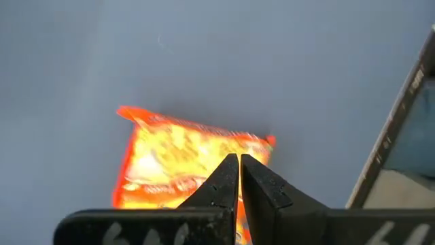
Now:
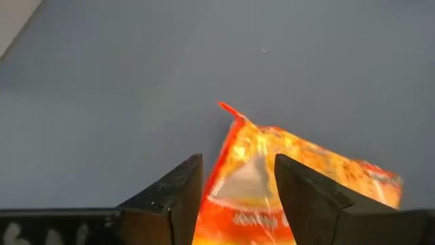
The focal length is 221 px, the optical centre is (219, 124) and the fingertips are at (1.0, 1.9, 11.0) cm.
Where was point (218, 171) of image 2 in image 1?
[129, 160]
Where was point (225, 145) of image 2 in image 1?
[131, 142]
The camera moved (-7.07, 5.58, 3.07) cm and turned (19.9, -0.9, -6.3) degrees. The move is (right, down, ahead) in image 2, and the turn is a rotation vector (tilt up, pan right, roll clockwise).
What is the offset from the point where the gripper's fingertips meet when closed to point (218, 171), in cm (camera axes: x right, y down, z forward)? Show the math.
In image 1: (129, 160)
Lens distortion: small
Without the rotation = (129, 160) rotated by (-19.9, 0.9, 6.3) degrees = (114, 235)
Shift in x = 114 − 218 = -104 px
Pixels from centre = 114 − 219 = -105 px
Depth = (focal length × move right − pixels from centre × move ahead) ÷ shift = (221 × (-7.07) − (-105) × 3.07) ÷ (-104) = (-1562.47 − (-322.35)) ÷ (-104) = -1240.12 ÷ (-104) = 11.9 cm
Right of the camera = (x − centre x) × depth ÷ focal length = (218 − 219) × 11.9 ÷ 221 = -0.1 cm
Down from the camera = (y − centre y) × depth ÷ focal length = (171 − 124) × 11.9 ÷ 221 = 2.5 cm
From the fingertips = (right, down, depth) − fingertips = (-0.1, 2.5, 11.9) − (1.0, 1.9, 11.0) = (-1.1, 0.6, 0.9) cm
Would closing now pinch that exact spot? maybe
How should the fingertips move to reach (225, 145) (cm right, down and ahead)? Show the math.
In image 1: (131, 142)
Lens distortion: small
Without the rotation = (131, 142) rotated by (-19.9, 0.9, 6.3) degrees = (122, 213)
Shift in x = 122 − 225 = -103 px
Pixels from centre = 122 − 219 = -97 px
Depth = (focal length × move right − pixels from centre × move ahead) ÷ shift = (221 × (-7.07) − (-97) × 3.07) ÷ (-103) = (-1562.47 − (-297.79)) ÷ (-103) = -1264.68 ÷ (-103) = 12.3 cm
Right of the camera = (x − centre x) × depth ÷ focal length = (225 − 219) × 12.3 ÷ 221 = 0.3 cm
Down from the camera = (y − centre y) × depth ÷ focal length = (145 − 124) × 12.3 ÷ 221 = 1.2 cm
From the fingertips = (right, down, depth) − fingertips = (0.3, 1.2, 12.3) − (1.0, 1.9, 11.0) = (-0.7, -0.7, 1.3) cm
Would closing now pinch that exact spot? maybe
